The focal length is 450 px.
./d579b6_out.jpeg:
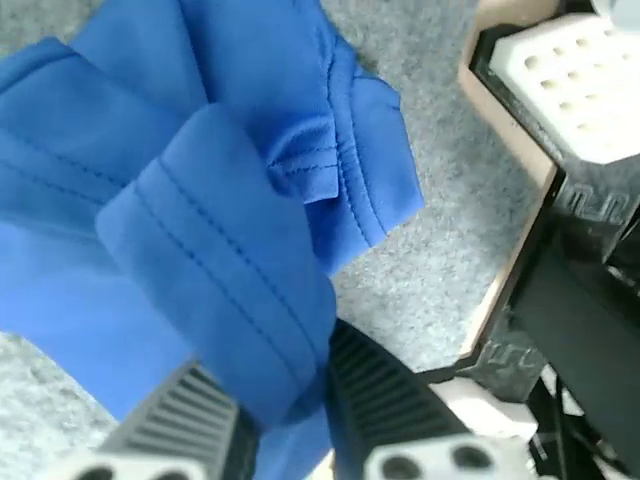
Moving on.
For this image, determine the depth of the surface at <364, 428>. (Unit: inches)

~3.4 inches

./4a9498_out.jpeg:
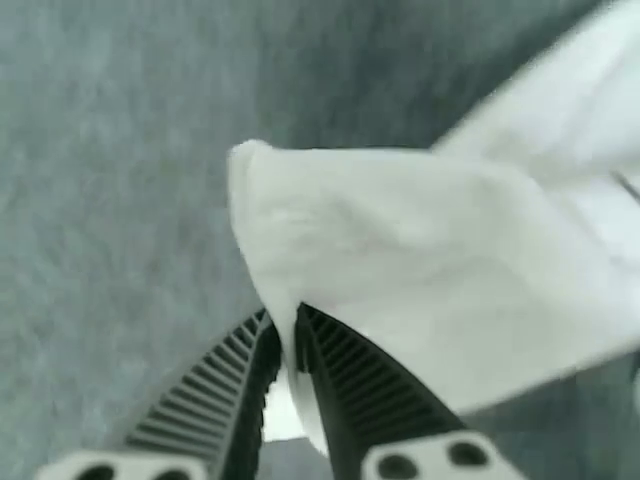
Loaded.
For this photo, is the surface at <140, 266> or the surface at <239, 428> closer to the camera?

the surface at <239, 428>

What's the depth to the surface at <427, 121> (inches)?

~7.2 inches

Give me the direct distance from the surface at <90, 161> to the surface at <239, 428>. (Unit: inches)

~6.3 inches

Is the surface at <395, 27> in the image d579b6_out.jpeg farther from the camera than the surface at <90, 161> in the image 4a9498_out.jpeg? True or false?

false

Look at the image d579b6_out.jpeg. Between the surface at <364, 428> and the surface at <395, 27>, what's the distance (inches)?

~5.3 inches

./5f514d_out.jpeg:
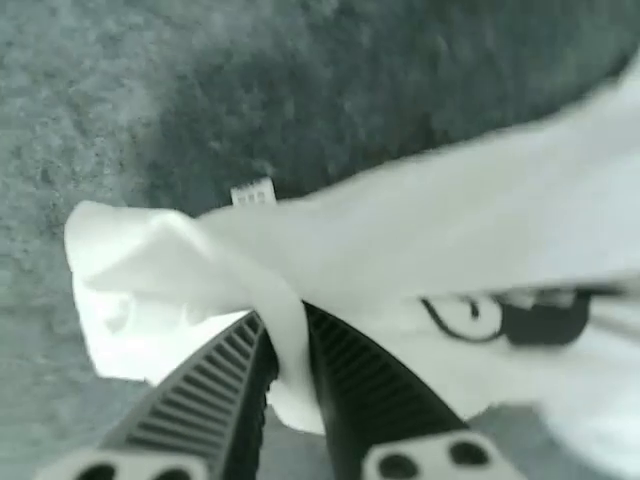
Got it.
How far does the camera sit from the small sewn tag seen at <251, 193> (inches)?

~6.4 inches

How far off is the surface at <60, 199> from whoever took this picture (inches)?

~6.4 inches

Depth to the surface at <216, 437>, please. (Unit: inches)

~3.2 inches

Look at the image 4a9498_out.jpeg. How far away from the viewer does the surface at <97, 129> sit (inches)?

~7.8 inches

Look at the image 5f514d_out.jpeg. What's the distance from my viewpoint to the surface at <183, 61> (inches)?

~5.7 inches

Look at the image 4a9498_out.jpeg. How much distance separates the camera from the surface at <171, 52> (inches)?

~7.5 inches

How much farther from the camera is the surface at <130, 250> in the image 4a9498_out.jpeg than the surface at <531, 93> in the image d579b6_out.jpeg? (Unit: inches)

1.9 inches

